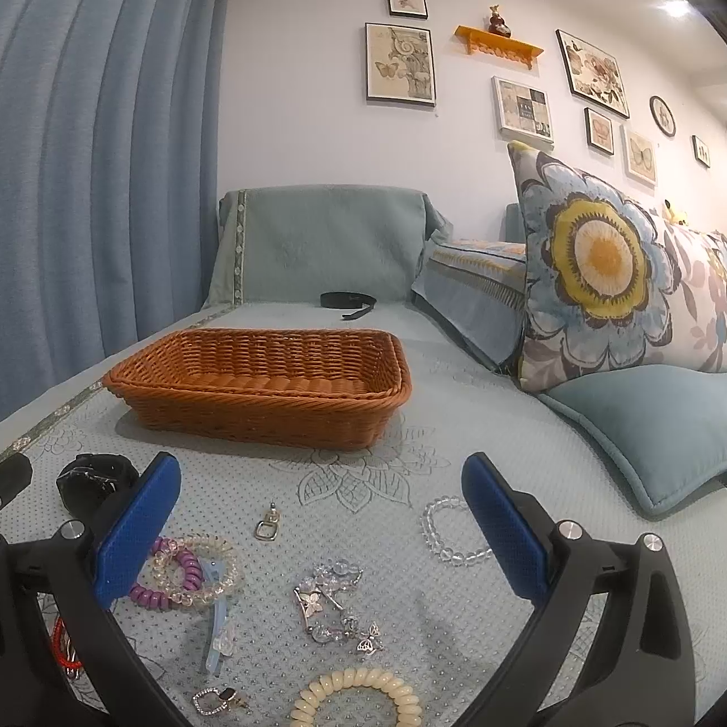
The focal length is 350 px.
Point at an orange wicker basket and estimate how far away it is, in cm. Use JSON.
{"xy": [249, 372], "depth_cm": 43.0}
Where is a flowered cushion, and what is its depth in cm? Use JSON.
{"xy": [607, 298], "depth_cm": 33.7}
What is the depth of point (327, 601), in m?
0.152
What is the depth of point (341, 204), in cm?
116.0
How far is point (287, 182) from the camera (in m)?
1.273
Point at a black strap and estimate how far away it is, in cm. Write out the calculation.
Position in the image: (346, 301)
Endpoints: (321, 306), (374, 306)
Size in pixels = 374 − 321 = 53 px
True size ≈ 17.3 cm
Distance from the camera = focal length × true size / size in pixels = 350 × 17.3 / 53 = 114.2 cm
